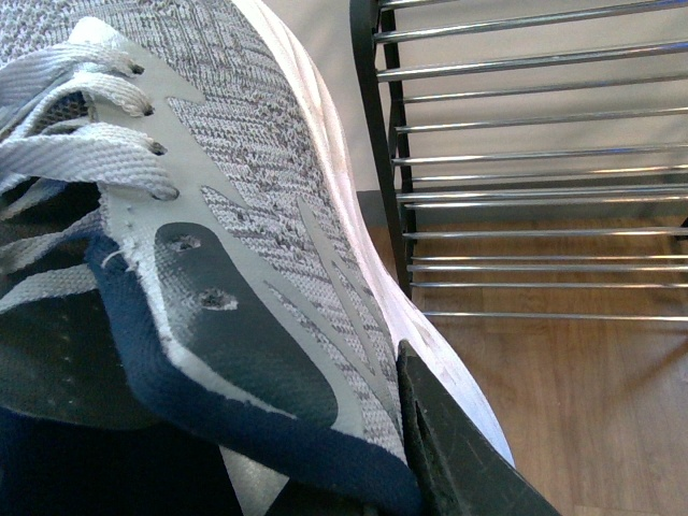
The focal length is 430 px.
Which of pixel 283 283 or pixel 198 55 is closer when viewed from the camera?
pixel 283 283

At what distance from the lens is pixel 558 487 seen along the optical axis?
0.571 metres

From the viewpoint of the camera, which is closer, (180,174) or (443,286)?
(180,174)

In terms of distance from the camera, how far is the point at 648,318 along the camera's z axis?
0.658m

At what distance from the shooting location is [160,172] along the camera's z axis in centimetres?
6.7

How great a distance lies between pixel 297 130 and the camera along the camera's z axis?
106 millimetres

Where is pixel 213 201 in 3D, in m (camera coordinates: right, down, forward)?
(-0.021, -0.010, 0.070)

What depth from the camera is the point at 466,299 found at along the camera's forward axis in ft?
2.429

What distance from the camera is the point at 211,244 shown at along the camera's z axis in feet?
0.211

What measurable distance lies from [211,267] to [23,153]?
3.7 centimetres

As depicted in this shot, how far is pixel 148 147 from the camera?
0.071 metres

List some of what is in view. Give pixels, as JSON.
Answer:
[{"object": "rack", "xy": [516, 161]}]

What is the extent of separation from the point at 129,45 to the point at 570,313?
74.7 cm

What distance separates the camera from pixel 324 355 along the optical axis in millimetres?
63

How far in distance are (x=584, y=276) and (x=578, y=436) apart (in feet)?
0.870

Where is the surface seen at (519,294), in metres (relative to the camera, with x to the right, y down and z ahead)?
(0.300, 0.051, 0.729)

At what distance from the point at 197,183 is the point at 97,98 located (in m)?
0.025

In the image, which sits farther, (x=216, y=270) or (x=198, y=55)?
(x=198, y=55)
